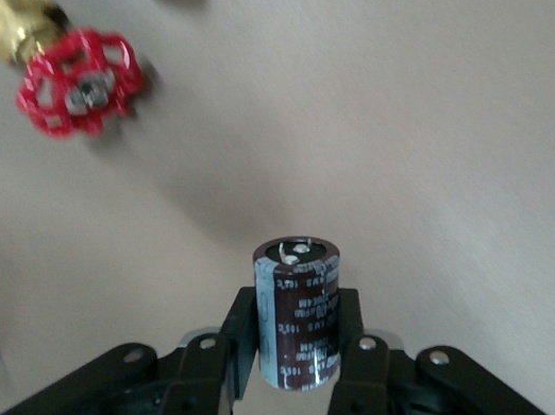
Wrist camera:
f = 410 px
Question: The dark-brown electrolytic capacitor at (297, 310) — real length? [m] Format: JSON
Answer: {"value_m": 0.052}

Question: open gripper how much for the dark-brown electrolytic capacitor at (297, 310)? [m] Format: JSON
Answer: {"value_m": 0.027}

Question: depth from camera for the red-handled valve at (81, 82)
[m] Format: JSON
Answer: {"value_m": 0.162}

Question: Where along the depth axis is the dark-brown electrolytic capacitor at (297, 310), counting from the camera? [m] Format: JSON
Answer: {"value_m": 0.133}

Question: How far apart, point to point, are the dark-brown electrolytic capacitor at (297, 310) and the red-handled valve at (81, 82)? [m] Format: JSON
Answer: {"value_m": 0.122}

